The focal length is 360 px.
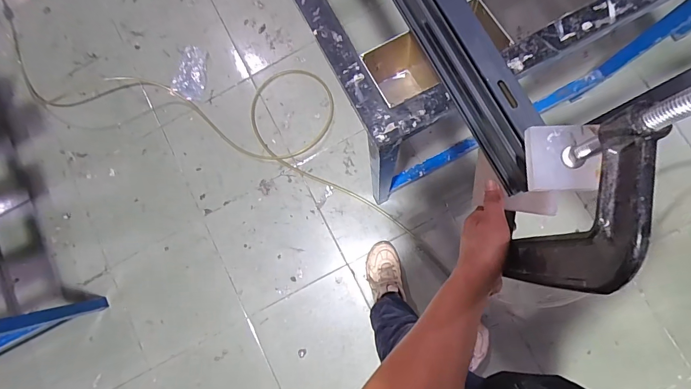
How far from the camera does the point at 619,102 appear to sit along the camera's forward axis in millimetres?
1180

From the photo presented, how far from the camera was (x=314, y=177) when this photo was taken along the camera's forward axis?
1.31 metres

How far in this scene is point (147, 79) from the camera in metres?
1.38

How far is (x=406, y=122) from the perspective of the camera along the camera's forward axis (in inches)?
19.79

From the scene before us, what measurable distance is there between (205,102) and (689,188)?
1.68 m

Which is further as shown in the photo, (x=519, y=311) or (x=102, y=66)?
(x=102, y=66)

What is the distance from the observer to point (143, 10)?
4.787 ft

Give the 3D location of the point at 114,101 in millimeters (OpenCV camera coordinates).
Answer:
(-871, -351, 1377)

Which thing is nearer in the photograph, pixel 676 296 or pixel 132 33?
pixel 676 296

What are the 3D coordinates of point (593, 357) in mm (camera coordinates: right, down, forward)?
(783, 513, 1153)

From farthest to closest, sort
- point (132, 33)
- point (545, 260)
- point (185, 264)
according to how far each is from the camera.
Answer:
point (132, 33), point (185, 264), point (545, 260)

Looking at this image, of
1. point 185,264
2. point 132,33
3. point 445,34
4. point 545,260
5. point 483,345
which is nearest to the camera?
point 545,260

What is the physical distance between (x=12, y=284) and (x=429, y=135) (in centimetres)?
164.1

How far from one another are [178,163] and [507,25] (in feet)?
4.34

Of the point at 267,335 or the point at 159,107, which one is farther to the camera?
the point at 159,107

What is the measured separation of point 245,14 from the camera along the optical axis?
141.2 centimetres

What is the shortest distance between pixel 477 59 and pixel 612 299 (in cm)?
116.7

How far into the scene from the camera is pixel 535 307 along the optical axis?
46.75 inches

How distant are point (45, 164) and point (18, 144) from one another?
151 millimetres

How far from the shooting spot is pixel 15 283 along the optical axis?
1362 millimetres

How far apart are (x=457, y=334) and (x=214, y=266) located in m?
1.08

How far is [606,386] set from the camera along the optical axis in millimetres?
1132

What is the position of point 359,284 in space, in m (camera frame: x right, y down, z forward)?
(0.048, 0.312, 1.259)
